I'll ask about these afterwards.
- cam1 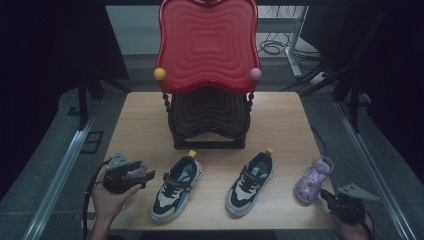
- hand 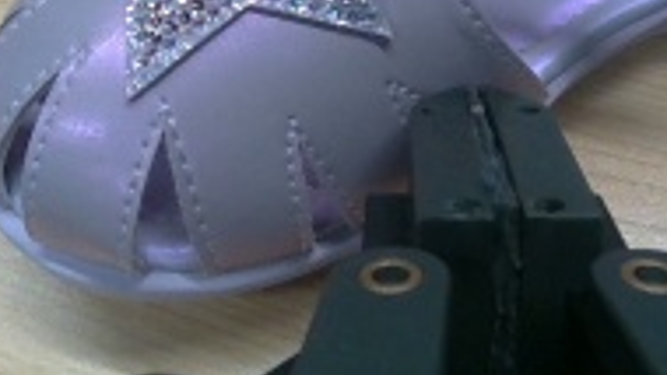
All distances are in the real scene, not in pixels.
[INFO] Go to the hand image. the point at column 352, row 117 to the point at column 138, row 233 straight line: 3.4 cm
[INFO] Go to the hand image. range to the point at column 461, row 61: 9.2 cm
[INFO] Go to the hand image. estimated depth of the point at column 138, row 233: 11.0 cm
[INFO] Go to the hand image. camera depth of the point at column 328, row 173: 10.5 cm
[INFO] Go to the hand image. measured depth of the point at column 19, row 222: 11.4 cm
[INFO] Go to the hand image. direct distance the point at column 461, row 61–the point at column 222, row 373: 6.2 cm
